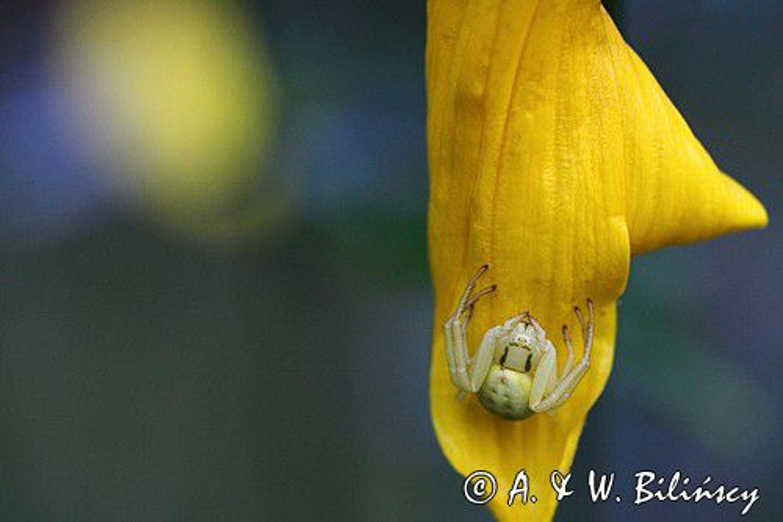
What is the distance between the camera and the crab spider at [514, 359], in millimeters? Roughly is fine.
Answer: approx. 190 millimetres
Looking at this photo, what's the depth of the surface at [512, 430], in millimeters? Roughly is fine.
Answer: approx. 198 millimetres
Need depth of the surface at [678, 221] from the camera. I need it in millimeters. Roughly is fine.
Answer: approx. 186 millimetres
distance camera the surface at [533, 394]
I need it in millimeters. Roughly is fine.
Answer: approx. 192 millimetres
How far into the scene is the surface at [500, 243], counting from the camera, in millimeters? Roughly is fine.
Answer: approx. 187 millimetres
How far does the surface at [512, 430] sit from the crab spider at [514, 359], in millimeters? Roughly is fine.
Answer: approx. 11 millimetres
